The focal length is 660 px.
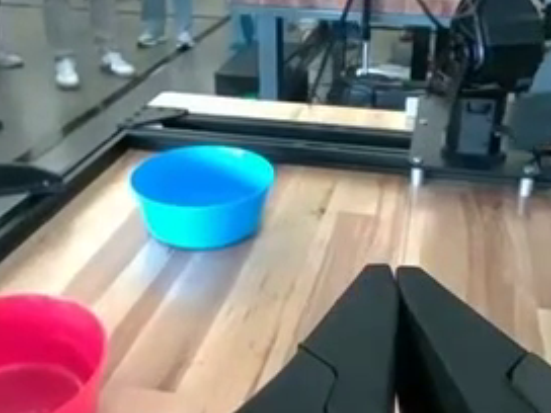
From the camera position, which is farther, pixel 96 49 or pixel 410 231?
pixel 96 49

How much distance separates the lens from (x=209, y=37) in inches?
164.16

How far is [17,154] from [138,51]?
1.22 metres

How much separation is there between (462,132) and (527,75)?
82mm

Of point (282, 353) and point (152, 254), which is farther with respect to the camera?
point (152, 254)

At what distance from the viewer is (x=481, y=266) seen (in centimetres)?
52.1

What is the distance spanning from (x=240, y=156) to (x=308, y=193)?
0.08m

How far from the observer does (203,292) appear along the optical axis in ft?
1.64

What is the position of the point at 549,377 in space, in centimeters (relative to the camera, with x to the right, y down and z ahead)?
(2.9, 1.8, 6.7)

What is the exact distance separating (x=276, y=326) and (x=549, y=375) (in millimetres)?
400

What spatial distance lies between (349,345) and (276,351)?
1.222 ft

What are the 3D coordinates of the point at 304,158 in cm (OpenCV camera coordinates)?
(3.3, -5.1, 70.6)

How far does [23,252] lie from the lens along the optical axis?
557 millimetres

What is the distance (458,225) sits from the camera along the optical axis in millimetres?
580

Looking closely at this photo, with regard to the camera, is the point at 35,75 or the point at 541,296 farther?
the point at 35,75

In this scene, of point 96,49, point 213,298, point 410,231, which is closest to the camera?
point 213,298

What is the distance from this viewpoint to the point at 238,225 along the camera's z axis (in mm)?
552

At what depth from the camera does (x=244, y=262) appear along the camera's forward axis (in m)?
0.54

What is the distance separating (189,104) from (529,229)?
45.5 cm

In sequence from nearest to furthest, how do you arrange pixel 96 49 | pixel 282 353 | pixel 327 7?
1. pixel 282 353
2. pixel 327 7
3. pixel 96 49

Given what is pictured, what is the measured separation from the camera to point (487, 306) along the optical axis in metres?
0.47

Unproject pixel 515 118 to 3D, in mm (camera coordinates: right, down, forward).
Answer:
(192, -70, 506)

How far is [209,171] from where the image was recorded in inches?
24.44
